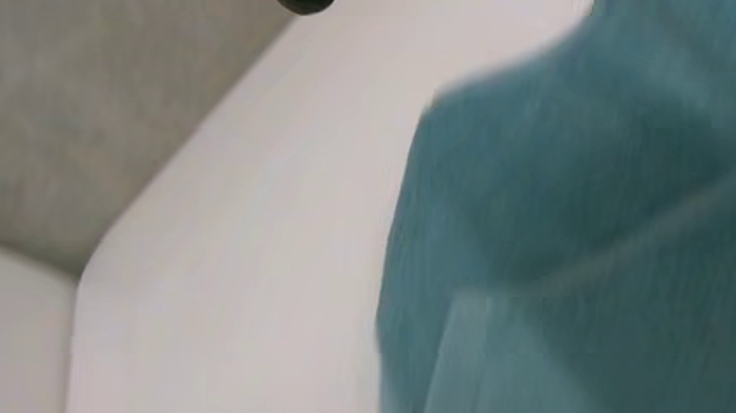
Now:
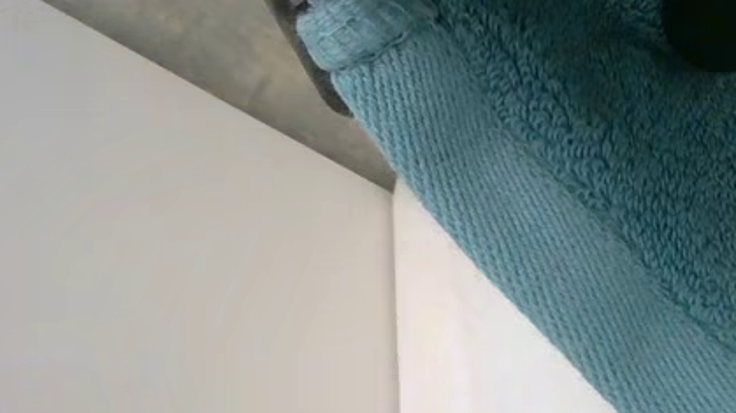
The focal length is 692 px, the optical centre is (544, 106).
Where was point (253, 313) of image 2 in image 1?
out of view
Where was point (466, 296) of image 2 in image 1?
[137, 400]
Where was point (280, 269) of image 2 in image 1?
out of view
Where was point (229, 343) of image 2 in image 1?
out of view
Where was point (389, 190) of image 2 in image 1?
[72, 279]
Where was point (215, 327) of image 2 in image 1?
out of view
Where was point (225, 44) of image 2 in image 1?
out of view
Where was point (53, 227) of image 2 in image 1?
out of view
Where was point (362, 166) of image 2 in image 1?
[41, 254]
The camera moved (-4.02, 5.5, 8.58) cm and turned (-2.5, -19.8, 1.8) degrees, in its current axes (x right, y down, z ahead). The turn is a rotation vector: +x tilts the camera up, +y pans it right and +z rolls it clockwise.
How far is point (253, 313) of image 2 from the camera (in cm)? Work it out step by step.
Same point in image 1: out of view, so can't triangulate
Depth ≈ 37.1 cm
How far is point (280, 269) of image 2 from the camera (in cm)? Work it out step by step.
Same point in image 1: out of view, so can't triangulate
Depth ≈ 41.7 cm
